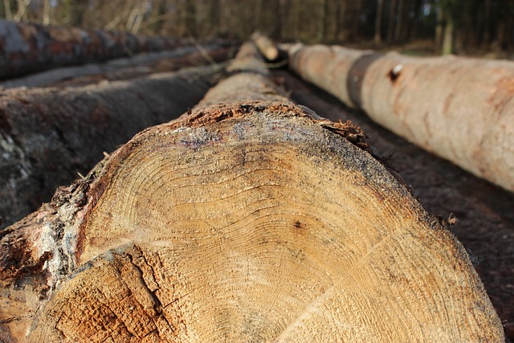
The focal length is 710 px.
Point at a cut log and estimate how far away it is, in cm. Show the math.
Pixel: (428, 102)
Endpoints: (293, 52), (513, 136)
Apparent size = √((513 - 293)² + (136 - 52)²) = 235 px
Real size ≈ 110.0 cm
Distance = focal length × real size / apparent size = 710 × 110.0 / 235 = 332.3 cm
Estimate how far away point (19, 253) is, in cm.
246.2
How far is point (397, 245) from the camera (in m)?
2.363
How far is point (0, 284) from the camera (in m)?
2.457
